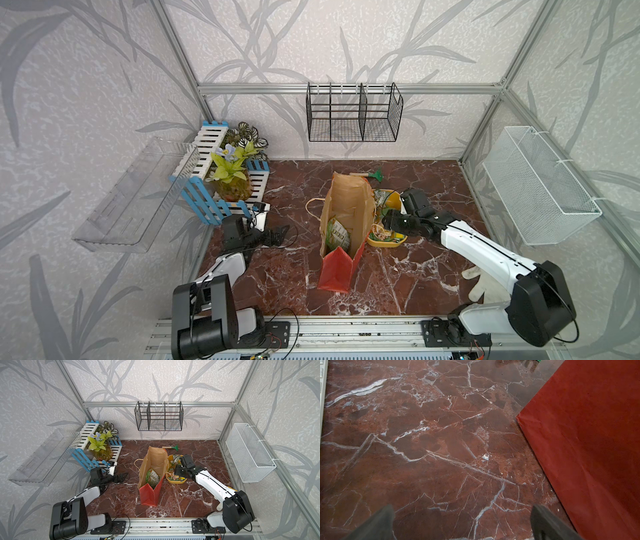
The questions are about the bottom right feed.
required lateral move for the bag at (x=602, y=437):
Right
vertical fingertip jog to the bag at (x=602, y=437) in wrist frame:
0.8 cm up
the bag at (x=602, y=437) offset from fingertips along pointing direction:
8.2 cm
